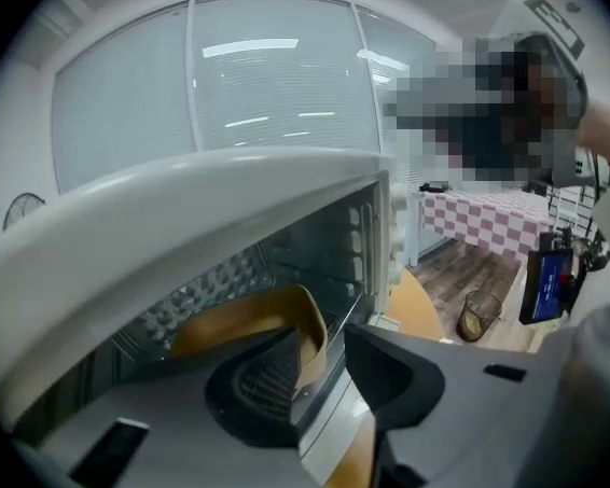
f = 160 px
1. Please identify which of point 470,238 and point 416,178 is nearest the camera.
I'd say point 470,238.
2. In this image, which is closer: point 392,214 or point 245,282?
Point 392,214 is nearer the lens.
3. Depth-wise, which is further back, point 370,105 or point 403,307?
Point 370,105 is farther.
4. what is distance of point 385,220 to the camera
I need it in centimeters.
Roughly 17.7 cm.
